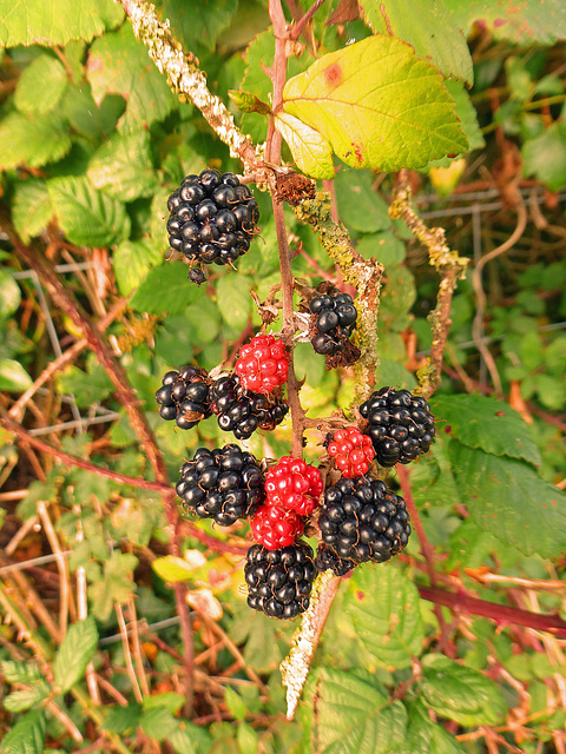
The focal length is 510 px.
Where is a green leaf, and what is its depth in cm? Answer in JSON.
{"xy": [377, 106], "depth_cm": 10.1}
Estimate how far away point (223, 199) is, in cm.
11.3
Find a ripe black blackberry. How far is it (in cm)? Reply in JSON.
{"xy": [211, 218], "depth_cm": 11.3}
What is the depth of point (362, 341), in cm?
13.7
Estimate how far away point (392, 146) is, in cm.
10.2
